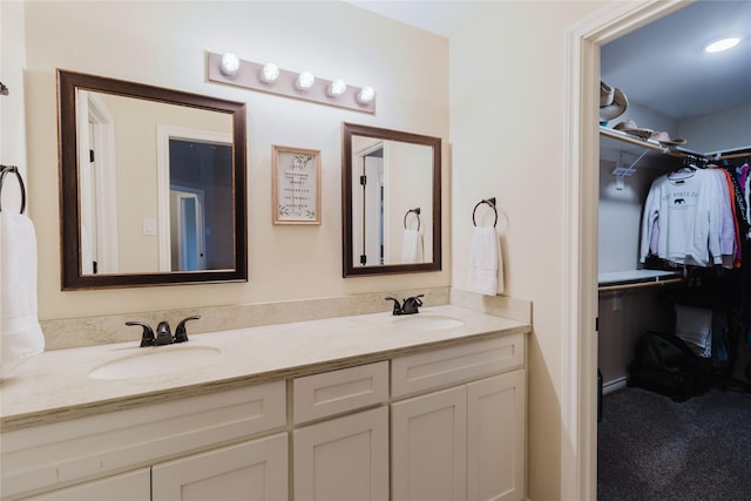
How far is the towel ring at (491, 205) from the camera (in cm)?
185.3
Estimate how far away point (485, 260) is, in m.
1.782
